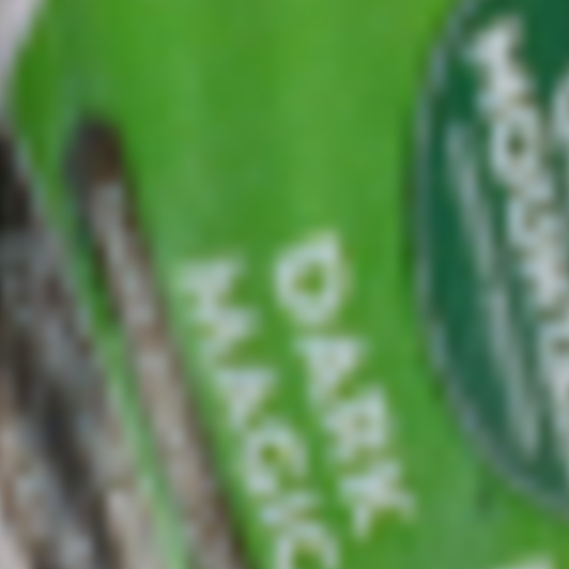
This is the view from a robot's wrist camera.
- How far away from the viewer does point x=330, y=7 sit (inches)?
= 3.9
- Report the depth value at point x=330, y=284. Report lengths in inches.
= 4.1
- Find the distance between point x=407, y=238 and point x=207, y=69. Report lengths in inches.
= 0.9
